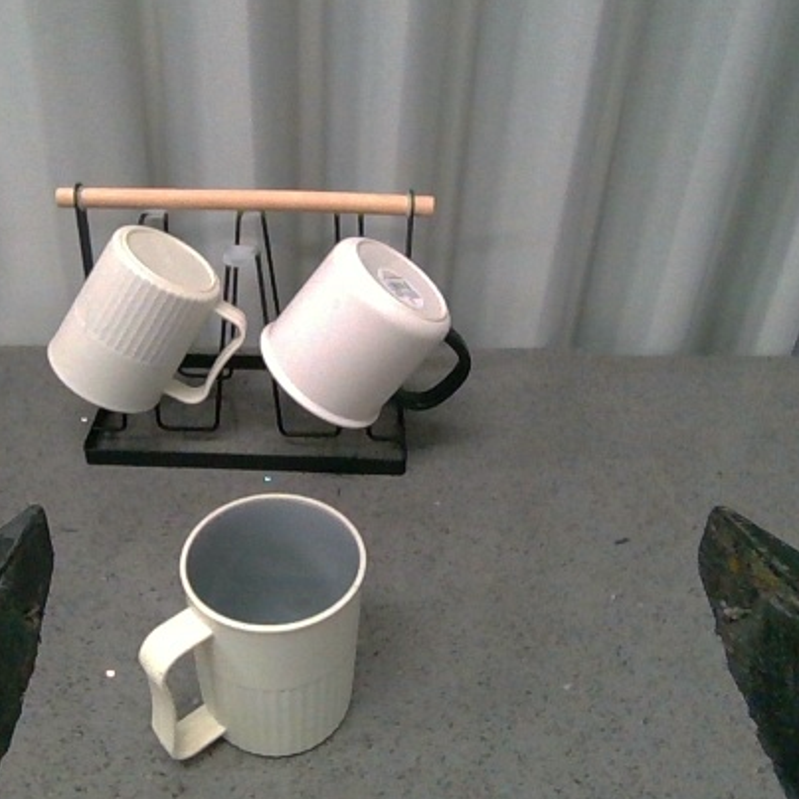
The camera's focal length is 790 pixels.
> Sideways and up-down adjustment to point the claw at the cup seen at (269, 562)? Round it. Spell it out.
left: two centimetres and down: twenty-three centimetres
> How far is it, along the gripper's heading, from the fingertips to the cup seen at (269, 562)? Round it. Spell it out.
twenty-two centimetres
